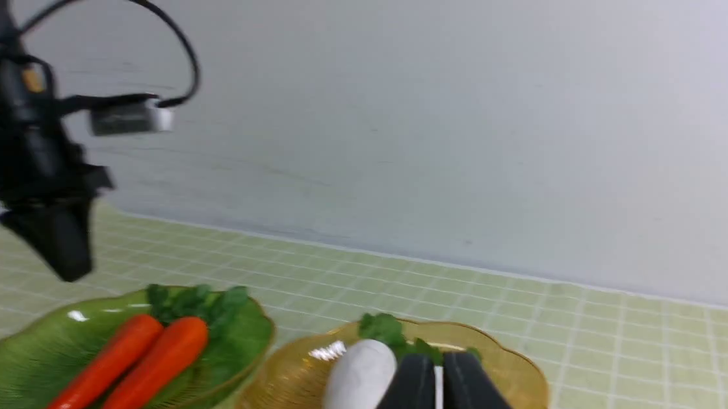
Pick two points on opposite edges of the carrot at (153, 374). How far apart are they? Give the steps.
True size ≈ 3.2 cm
Edges: (139, 362), (166, 384)
Apparent size = √((166 - 139)² + (384 - 362)²) = 35 px
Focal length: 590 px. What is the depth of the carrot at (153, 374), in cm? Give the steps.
Distance from the camera = focal length × true size / apparent size = 590 × 3.2 / 35 = 53.9 cm
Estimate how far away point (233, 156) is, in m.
0.92
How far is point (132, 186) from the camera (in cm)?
101.1
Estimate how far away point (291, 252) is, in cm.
87.7
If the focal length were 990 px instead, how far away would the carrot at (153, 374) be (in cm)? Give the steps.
Distance from the camera = focal length × true size / apparent size = 990 × 3.2 / 35 = 90.5 cm
